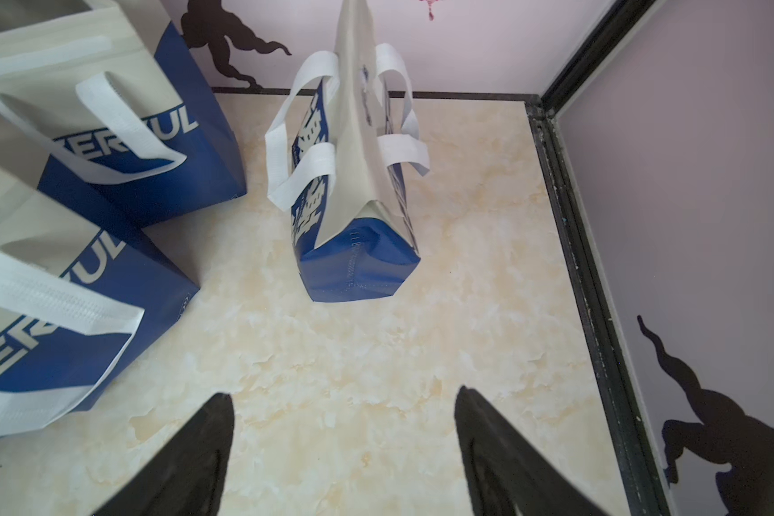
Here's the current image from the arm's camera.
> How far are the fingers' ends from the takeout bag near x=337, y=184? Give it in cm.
roughly 15.2 centimetres
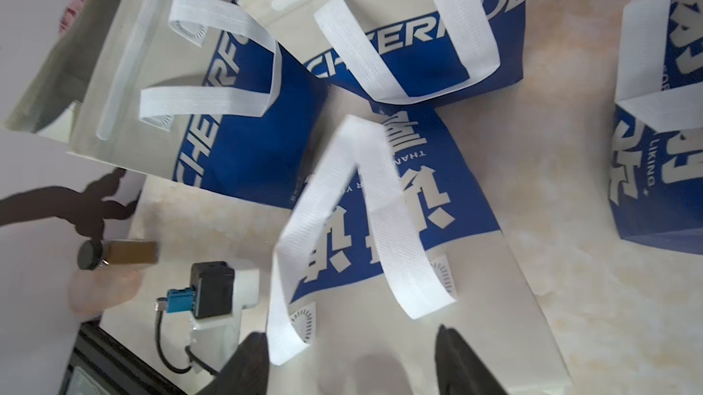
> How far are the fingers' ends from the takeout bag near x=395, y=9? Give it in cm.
roughly 23.1 centimetres
